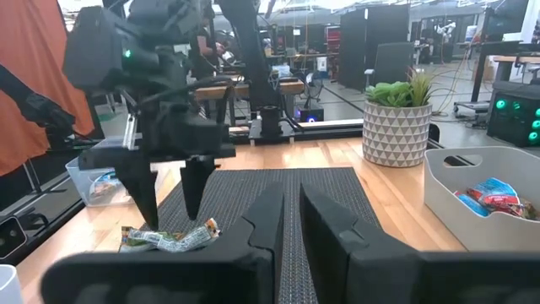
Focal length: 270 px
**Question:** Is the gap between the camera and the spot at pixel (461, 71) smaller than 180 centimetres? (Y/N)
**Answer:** N

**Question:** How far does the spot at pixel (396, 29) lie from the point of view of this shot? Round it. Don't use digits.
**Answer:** Three hundred ninety-six centimetres

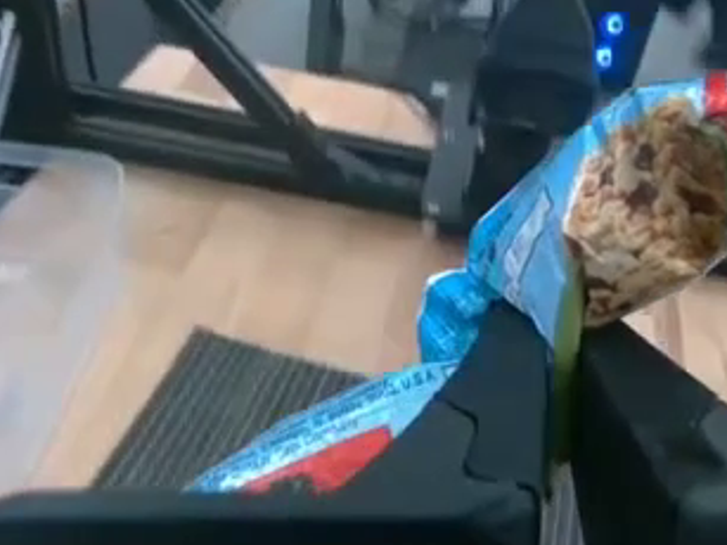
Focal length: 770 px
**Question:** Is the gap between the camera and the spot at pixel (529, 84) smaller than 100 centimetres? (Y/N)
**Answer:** Y

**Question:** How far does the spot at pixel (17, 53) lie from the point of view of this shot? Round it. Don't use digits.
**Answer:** Fifty-eight centimetres

